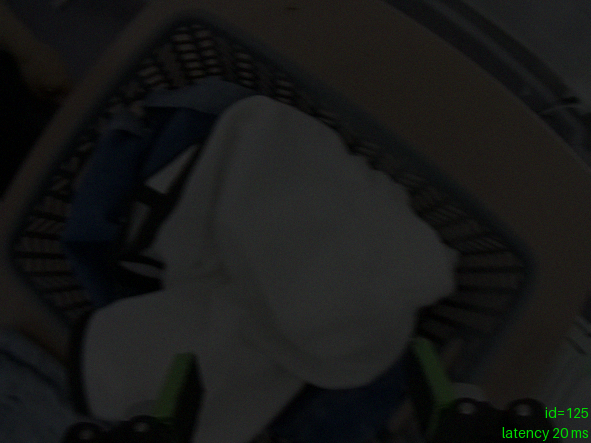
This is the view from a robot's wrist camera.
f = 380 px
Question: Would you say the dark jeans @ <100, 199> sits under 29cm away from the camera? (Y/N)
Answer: Y

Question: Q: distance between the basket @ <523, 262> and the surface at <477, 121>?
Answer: 19cm

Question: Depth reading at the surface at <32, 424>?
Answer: 29cm

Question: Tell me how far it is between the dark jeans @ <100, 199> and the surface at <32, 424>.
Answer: 29cm

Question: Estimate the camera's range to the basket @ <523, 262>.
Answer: 22cm

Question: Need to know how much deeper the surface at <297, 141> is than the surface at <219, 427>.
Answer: 4cm

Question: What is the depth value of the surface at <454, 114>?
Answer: 35cm

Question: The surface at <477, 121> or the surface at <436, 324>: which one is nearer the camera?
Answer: the surface at <436, 324>

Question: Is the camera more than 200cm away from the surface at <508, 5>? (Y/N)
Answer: N

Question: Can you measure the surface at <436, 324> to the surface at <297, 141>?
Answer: 19cm

